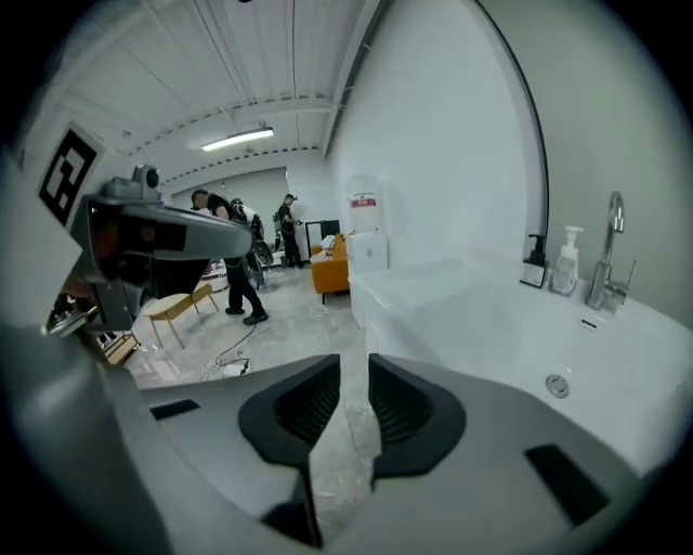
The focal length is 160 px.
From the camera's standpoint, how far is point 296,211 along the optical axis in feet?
12.51

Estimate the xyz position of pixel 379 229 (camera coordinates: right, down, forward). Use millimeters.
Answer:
(267, -396, 1342)

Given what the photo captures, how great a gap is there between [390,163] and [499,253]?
102.7cm

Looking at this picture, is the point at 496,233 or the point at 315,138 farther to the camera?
the point at 315,138

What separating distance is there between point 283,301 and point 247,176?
11.226ft

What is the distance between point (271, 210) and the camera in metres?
3.74

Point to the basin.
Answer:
(520, 325)

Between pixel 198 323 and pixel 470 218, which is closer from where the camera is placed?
pixel 470 218

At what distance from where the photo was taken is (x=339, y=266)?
197.0 cm

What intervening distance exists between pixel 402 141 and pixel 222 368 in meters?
2.18

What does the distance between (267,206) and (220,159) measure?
1676 mm

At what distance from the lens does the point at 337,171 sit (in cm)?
289.7

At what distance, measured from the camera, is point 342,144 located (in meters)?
2.23

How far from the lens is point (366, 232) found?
1.35 meters

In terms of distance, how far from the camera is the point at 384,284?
0.44m

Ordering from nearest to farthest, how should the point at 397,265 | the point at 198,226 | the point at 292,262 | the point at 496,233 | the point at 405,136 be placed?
the point at 198,226
the point at 496,233
the point at 405,136
the point at 397,265
the point at 292,262

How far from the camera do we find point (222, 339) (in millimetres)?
1427

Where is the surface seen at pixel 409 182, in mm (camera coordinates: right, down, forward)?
(391, -591, 919)
